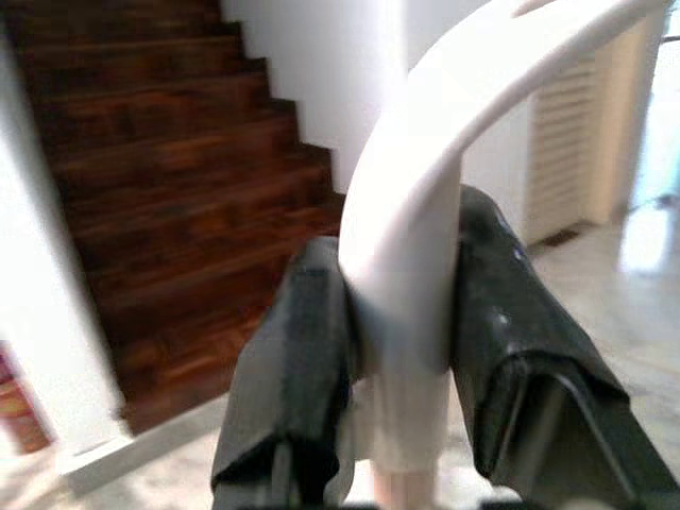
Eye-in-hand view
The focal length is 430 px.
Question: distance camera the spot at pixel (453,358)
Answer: I'd say 0.078m.

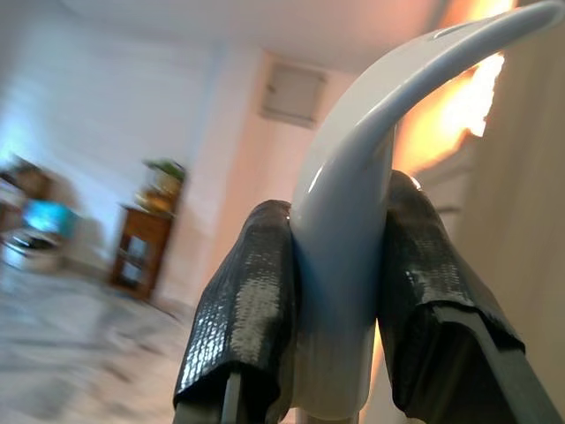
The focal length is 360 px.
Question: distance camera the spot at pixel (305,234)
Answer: I'd say 0.071m.

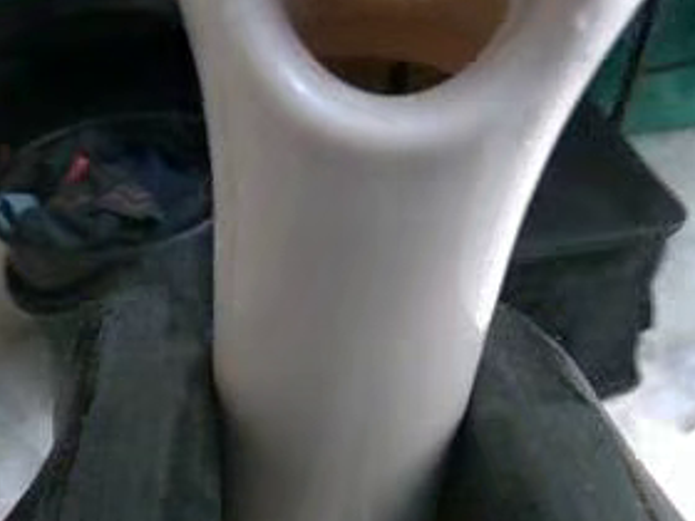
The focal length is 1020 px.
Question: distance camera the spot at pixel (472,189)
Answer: I'd say 0.065m.

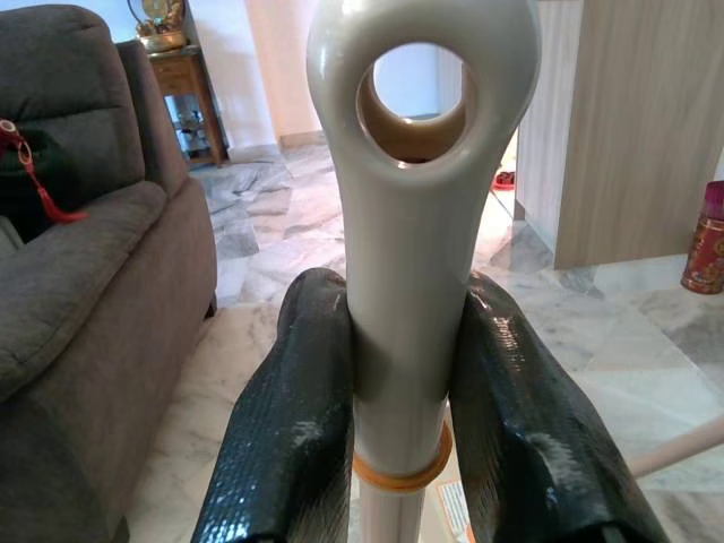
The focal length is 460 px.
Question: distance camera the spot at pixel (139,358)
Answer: I'd say 0.929m.

